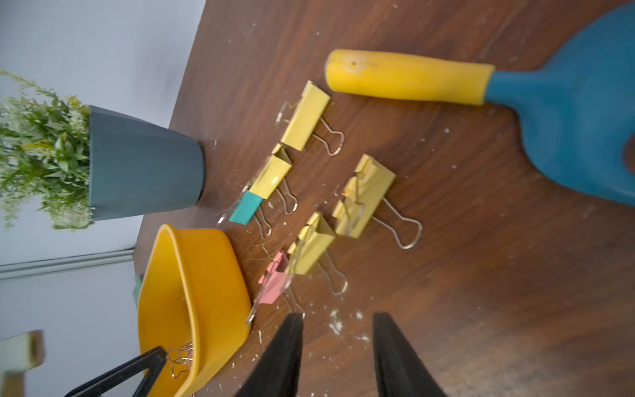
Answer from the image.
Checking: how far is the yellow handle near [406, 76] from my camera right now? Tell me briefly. Measured from the camera, the yellow handle near [406, 76] is 0.126 metres away.
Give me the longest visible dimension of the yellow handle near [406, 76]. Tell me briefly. Physically, the yellow handle near [406, 76] is about 0.097 metres in length.
